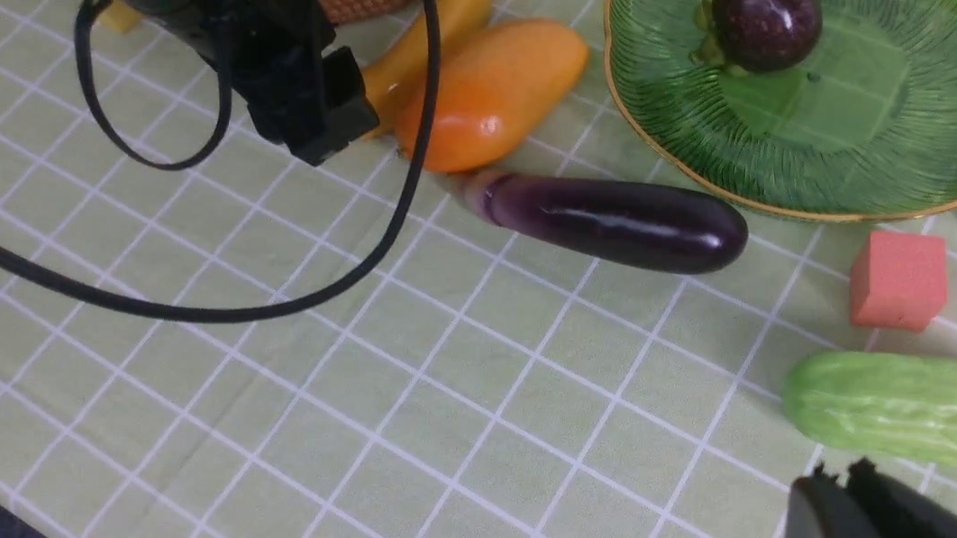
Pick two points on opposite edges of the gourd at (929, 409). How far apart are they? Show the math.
True size ≈ 4.6 cm
Edge pixels: (923, 462), (936, 357)
Apparent size = √((936 − 923)² + (462 − 357)²) = 106 px
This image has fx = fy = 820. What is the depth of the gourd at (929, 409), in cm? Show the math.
Depth = focal length × true size / apparent size = 820 × 4.6 / 106 = 35.6 cm
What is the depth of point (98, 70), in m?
0.543
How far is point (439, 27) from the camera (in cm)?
44.8
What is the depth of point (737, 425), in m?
0.403
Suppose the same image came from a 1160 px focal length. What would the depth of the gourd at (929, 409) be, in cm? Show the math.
Depth = focal length × true size / apparent size = 1160 × 4.6 / 106 = 50.3 cm
